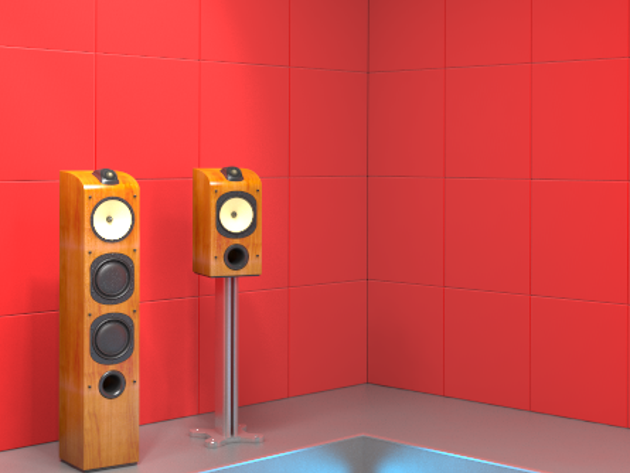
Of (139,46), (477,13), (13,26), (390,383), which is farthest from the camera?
(390,383)

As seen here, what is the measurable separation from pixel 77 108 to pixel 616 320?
2.30 meters

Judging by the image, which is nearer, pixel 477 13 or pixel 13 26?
pixel 13 26

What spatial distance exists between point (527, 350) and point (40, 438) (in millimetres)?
2008

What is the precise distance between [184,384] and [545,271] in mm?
1592

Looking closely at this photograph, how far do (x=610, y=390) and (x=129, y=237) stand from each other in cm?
203

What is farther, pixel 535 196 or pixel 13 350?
pixel 535 196

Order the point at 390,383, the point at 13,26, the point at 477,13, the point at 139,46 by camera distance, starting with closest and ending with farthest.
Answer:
the point at 13,26 < the point at 139,46 < the point at 477,13 < the point at 390,383

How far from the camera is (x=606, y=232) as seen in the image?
5.05 metres

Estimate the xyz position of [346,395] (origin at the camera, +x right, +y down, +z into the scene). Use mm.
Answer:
(147, 727, 5824)

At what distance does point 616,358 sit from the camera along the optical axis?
5.04 m

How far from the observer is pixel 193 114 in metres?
5.36

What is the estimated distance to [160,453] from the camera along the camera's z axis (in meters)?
4.77

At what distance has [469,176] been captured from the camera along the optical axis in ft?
18.3

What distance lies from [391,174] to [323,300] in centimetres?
67

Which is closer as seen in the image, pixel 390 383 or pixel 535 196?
pixel 535 196

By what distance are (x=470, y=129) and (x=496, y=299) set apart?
77cm

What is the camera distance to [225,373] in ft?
16.1

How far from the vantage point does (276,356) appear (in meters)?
5.74

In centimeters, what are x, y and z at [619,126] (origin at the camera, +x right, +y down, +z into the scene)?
(123, -44, 498)

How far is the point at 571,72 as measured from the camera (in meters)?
5.14

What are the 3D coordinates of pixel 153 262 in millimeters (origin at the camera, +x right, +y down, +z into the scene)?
(-653, 104, 5268)

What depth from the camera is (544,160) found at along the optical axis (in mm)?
5268
